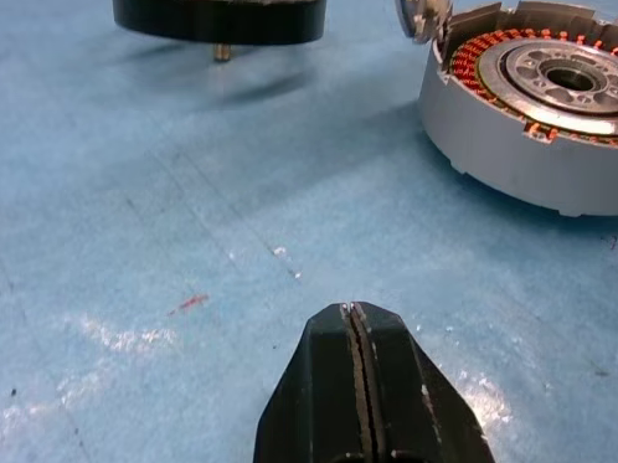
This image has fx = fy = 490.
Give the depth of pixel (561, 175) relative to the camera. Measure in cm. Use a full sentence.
The camera is separated from pixel (561, 175) by 13.9 cm.
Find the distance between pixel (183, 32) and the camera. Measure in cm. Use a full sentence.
From where the picture was taken, pixel (183, 32) is about 16.8 cm away.
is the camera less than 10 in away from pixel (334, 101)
yes
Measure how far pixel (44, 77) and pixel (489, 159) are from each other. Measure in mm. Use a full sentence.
The estimated distance from pixel (489, 159) to pixel (44, 77) is 163 mm.
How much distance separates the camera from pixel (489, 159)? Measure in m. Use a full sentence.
From the lens, pixel (489, 159) is about 0.149 m away.
